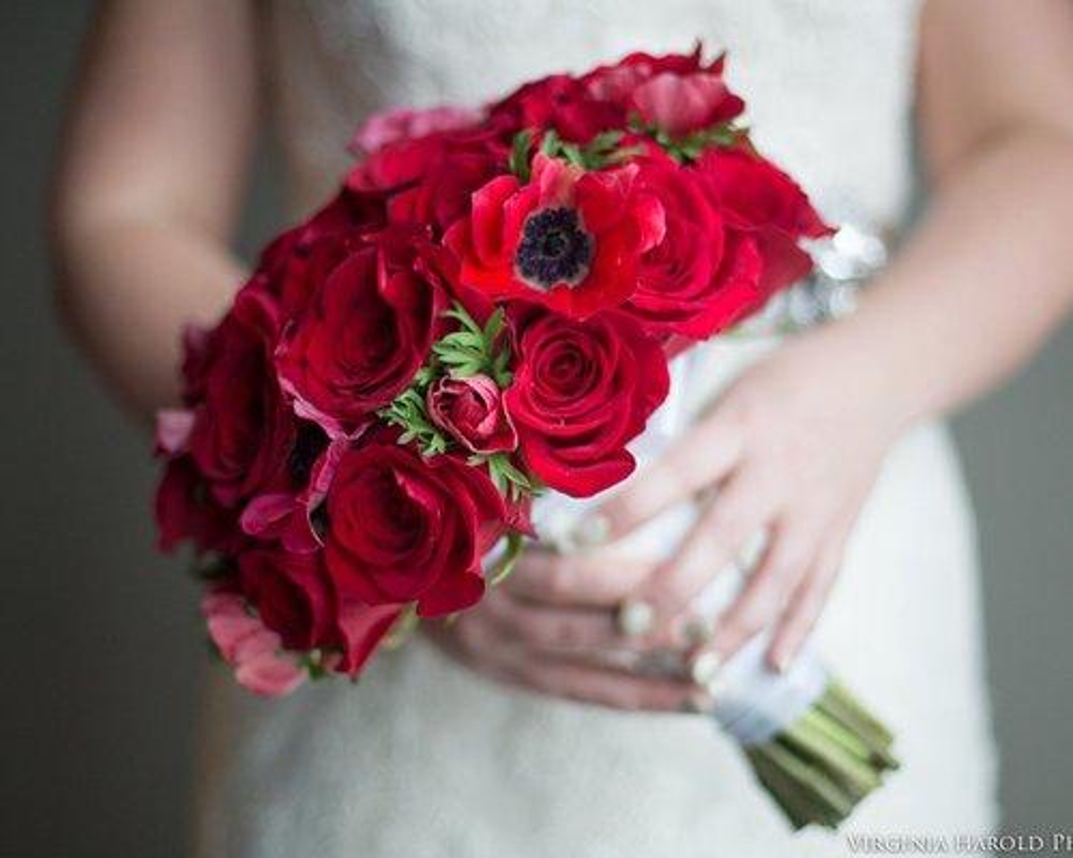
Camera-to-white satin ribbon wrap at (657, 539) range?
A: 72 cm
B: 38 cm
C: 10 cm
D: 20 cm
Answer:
A
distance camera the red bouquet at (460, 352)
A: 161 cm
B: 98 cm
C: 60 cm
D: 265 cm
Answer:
C
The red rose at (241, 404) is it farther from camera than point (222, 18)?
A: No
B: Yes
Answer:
A
